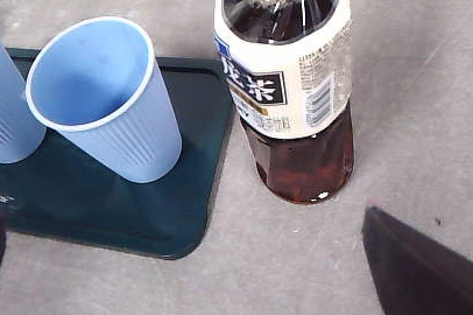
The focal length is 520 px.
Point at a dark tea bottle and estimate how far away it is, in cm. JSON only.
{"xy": [282, 16], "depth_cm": 21.2}
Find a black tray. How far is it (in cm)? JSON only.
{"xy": [56, 194], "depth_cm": 40.2}
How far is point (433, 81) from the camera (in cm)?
37.5
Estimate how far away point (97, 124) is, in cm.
29.5
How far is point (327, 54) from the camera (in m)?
0.221
